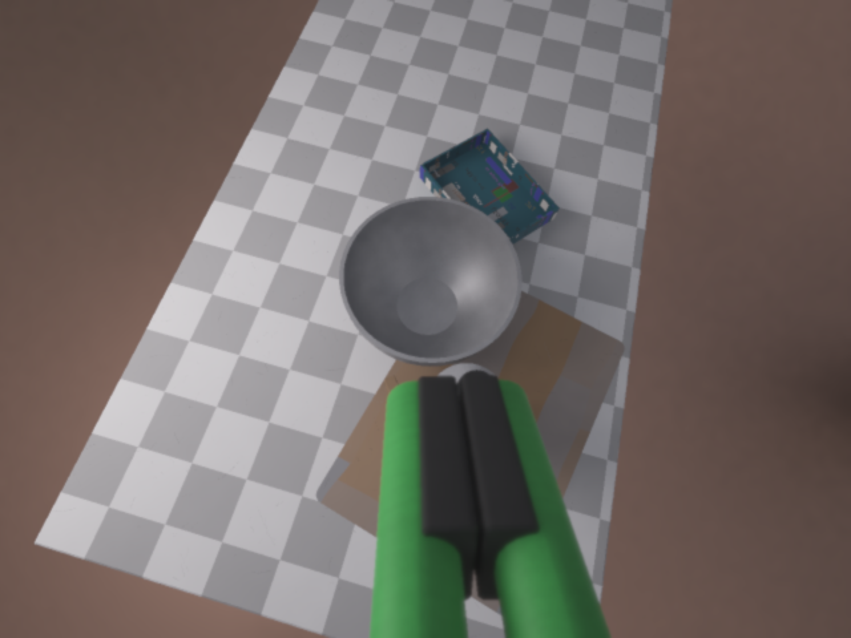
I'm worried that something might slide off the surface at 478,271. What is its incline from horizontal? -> about 50°
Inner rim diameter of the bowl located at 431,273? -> about 17.1 centimetres
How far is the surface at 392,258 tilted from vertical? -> about 42°
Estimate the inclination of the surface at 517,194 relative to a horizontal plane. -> about 1°
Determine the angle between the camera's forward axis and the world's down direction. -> about 20°
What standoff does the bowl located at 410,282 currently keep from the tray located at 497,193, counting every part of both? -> about 2.4 centimetres
